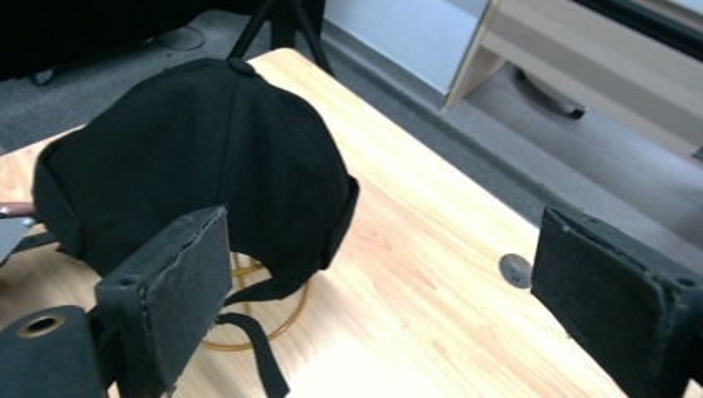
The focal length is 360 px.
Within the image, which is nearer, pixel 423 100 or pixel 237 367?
pixel 237 367

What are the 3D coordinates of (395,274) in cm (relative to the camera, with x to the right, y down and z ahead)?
(5.4, 9.2, 43.6)

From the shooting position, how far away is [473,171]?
140.9 cm

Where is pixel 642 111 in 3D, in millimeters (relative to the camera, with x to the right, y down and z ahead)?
(935, -278, 1146)

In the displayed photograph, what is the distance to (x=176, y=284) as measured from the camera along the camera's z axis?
69mm

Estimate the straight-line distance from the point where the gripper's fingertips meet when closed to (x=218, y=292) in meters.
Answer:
0.051

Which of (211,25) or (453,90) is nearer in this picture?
(453,90)

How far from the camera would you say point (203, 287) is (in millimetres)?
80

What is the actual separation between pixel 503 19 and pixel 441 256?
115.2 centimetres

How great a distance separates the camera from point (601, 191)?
1.451 m

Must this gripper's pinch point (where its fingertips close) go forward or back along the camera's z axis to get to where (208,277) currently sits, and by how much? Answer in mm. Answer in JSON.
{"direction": "back", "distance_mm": 30}

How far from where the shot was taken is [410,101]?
63.17 inches

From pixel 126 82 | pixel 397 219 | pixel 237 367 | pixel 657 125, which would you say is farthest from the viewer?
pixel 126 82

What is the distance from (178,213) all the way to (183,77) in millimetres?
74

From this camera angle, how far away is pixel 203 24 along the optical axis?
5.623 ft

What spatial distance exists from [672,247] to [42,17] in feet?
7.682

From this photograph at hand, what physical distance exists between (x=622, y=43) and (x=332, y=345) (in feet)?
4.164

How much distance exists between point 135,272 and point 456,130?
158.8cm

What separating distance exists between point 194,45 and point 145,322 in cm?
182.7

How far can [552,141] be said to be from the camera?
5.239 ft

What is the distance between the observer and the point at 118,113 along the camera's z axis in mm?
196

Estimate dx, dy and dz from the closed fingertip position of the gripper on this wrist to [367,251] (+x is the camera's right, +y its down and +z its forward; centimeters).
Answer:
(1.2, 5.9, 33.6)

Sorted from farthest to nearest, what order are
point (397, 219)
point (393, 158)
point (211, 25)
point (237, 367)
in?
point (211, 25) → point (393, 158) → point (397, 219) → point (237, 367)

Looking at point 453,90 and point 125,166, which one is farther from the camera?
point 453,90

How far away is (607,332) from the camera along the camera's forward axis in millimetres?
71

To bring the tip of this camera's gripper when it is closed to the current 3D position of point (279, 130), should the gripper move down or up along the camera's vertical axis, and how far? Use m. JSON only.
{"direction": "up", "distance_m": 0.045}

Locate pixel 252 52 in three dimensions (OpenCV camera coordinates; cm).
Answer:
(-45.6, -68.2, 167.3)
